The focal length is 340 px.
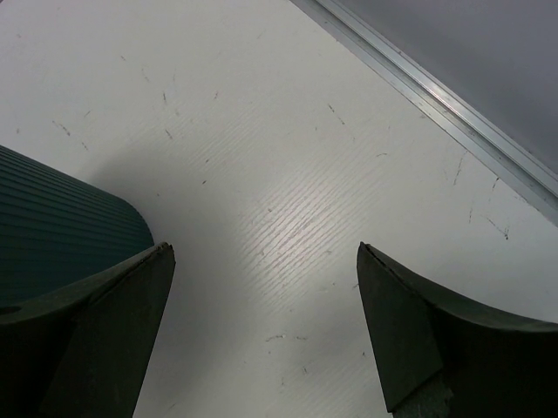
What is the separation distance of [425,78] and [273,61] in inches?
5.93

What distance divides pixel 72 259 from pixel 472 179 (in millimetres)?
319

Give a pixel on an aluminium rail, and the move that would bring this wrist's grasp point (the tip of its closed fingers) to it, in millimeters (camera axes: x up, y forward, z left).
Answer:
(436, 108), offset (115, 166, -153)

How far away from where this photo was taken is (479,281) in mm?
267

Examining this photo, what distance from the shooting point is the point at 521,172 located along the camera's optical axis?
0.29 metres

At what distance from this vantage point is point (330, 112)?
0.32 metres

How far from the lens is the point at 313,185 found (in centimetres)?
31.1

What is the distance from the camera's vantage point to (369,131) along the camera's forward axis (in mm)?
308

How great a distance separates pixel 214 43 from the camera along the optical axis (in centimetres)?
36.2

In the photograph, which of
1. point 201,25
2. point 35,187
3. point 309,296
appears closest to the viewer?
point 35,187

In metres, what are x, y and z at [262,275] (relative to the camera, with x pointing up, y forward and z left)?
(-0.055, 0.306, 0.015)

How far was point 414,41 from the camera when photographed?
1.089 ft

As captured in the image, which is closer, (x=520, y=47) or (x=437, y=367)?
(x=437, y=367)

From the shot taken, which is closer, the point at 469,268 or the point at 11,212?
the point at 11,212

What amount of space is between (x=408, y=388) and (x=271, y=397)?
0.740 ft

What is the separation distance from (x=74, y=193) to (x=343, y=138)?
0.23m

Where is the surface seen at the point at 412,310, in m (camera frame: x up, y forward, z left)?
(-0.025, 0.089, -0.035)

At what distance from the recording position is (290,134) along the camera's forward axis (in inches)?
12.78
